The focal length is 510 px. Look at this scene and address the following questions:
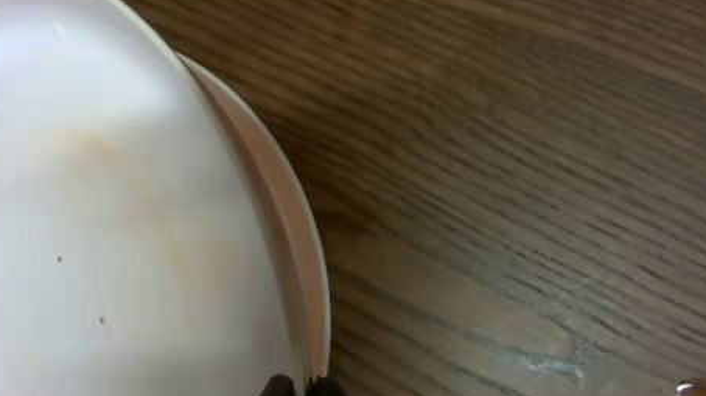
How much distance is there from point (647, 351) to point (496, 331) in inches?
1.81

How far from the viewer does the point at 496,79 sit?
18.1cm

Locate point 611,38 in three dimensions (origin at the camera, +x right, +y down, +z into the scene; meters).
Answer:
(0.087, -0.054, 0.182)

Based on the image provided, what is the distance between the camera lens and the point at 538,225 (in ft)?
0.57

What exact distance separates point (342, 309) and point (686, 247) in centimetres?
11.1

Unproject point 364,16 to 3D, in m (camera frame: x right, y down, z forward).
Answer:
(0.004, -0.066, 0.188)

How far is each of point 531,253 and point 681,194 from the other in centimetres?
5.1

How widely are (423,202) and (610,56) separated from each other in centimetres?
8.0

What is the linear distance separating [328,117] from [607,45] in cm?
9.7

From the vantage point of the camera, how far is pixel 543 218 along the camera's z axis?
0.568ft

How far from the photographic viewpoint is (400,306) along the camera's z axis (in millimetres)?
171

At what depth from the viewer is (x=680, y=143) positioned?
0.573ft

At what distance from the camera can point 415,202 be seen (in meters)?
0.18

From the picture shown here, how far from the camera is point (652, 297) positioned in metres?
0.17

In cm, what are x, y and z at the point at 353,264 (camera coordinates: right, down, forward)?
(0.0, 2.3, 17.4)

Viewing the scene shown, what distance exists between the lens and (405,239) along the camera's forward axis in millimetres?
174

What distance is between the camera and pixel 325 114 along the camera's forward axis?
183 mm

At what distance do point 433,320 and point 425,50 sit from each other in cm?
9.4
